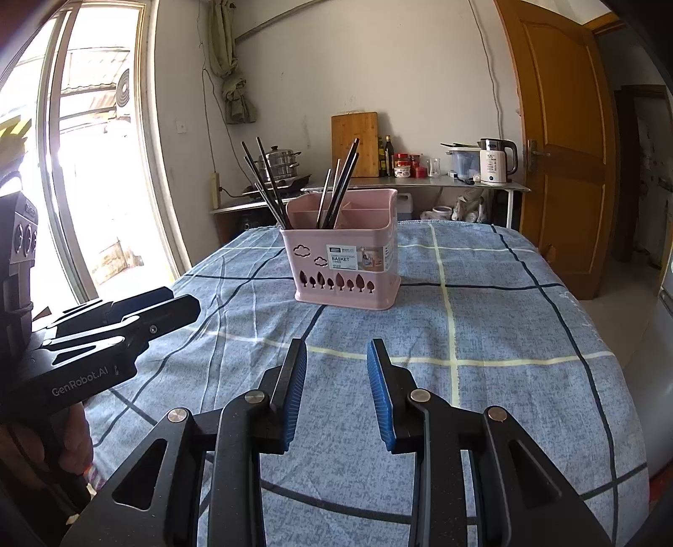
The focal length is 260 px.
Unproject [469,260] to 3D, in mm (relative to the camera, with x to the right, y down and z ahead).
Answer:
(245, -40, 424)

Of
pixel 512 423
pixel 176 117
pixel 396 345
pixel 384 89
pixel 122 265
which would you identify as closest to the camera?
pixel 512 423

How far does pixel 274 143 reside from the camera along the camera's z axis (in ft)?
5.464

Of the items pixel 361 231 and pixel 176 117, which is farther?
pixel 176 117

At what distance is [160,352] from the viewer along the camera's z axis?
295 mm

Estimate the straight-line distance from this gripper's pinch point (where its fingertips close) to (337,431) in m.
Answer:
0.107

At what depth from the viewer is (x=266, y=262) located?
1.689ft

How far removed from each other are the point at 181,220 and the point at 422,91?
168.5 cm

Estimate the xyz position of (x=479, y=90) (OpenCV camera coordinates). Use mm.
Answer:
(929, -1228, 1115)

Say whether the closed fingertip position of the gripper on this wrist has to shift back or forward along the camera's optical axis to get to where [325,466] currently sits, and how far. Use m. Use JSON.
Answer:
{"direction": "forward", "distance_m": 0.034}

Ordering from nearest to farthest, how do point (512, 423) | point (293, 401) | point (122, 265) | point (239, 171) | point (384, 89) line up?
1. point (512, 423)
2. point (293, 401)
3. point (384, 89)
4. point (239, 171)
5. point (122, 265)

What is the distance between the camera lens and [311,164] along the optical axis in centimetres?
168.6

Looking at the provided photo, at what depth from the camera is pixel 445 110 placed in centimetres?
126.4

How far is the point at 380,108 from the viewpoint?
4.532ft

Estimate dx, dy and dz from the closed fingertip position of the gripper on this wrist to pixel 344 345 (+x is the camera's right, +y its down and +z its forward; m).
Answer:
(0.010, 0.034, 0.157)

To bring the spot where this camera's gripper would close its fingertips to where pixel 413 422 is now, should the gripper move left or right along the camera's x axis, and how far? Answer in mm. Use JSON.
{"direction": "right", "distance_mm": 24}

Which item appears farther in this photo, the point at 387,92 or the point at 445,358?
the point at 387,92

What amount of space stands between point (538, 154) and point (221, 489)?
63.22 inches

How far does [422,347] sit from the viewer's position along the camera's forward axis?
10.23 inches

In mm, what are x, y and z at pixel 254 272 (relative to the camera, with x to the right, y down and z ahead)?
(-156, -19, 487)

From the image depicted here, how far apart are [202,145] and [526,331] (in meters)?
1.781

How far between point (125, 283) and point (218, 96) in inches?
102.51

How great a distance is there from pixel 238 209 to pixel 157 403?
140.5cm

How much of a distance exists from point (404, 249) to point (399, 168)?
114.3cm

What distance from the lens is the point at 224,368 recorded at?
0.268 m

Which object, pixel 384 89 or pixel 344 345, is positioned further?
pixel 384 89

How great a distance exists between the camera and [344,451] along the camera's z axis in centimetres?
17.3
